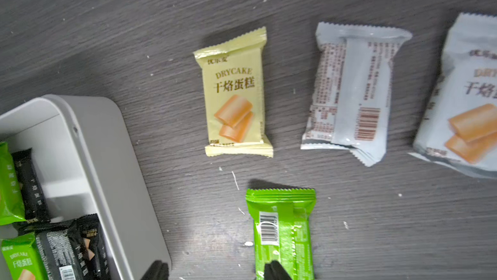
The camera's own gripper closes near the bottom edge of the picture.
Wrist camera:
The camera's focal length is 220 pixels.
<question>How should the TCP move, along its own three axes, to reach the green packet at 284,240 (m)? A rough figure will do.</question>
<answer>0.05 to the right, 0.05 down and 0.06 forward</answer>
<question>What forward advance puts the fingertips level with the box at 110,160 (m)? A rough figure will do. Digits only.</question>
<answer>0.09</answer>
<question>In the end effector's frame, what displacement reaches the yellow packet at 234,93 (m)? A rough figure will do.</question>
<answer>0.01 to the right, 0.05 up and 0.10 forward</answer>
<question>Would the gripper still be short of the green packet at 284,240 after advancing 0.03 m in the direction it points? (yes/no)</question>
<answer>yes</answer>
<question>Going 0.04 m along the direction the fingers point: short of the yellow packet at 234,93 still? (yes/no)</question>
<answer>yes</answer>
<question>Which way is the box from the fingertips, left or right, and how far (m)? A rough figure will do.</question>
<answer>0.09 to the left</answer>
